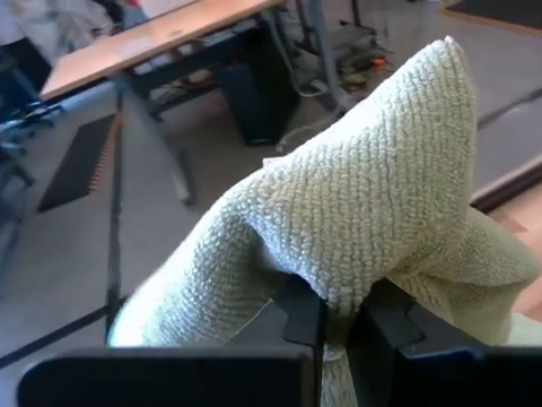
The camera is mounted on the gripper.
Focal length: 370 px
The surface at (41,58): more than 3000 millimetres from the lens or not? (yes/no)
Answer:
Yes
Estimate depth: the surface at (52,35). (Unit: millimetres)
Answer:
The surface at (52,35) sits about 3833 millimetres away.
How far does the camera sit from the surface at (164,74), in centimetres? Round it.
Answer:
I'd say 222 centimetres.
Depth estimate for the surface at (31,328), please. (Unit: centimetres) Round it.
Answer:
The depth is 202 centimetres.
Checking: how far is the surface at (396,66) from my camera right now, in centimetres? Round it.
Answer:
The surface at (396,66) sits about 286 centimetres away.
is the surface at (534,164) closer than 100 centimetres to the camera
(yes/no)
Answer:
Yes
